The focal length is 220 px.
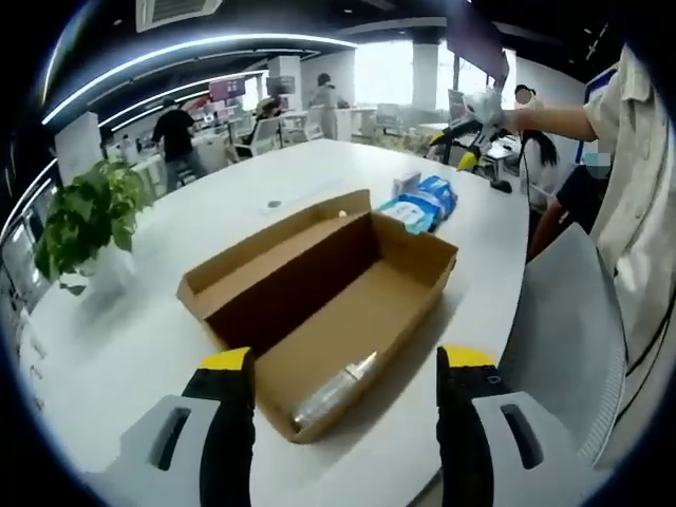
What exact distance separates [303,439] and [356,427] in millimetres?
73

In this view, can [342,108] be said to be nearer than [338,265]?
No

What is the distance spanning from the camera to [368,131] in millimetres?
4459

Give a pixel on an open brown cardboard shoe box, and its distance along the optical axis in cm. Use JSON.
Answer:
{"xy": [327, 306], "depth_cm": 31.6}

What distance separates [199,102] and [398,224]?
6420mm

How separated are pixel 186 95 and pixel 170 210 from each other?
19.068ft

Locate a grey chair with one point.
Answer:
[561,327]

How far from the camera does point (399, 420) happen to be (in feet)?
0.62

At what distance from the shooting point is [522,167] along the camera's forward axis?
1209 millimetres

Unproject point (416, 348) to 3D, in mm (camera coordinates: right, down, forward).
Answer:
(91, 124, 261)

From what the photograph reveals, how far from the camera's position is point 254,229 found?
0.48 meters

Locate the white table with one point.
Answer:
(147, 317)

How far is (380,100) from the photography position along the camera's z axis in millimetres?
4462

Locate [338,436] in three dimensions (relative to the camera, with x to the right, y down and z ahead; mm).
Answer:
(-8, 197, 177)

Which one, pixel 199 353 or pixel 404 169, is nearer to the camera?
pixel 199 353

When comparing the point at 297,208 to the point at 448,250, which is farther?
the point at 297,208

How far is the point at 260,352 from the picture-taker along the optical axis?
10.06 inches

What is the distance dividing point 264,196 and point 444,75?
5.03 meters

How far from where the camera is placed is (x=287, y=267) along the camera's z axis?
0.27 meters

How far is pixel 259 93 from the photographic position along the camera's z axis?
465.6 centimetres
